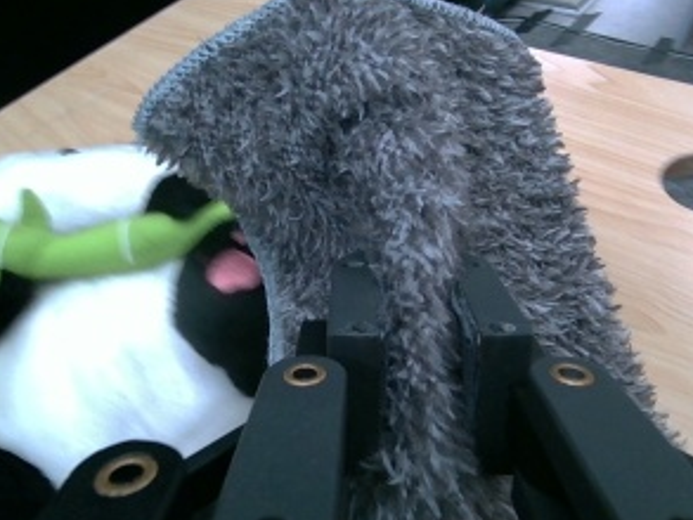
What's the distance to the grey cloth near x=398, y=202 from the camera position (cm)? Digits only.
9
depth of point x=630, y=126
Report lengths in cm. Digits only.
32
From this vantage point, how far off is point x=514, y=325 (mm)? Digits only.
76
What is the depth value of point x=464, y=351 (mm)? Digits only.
81
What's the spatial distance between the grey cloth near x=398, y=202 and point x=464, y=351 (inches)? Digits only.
1
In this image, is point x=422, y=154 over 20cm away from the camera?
No.
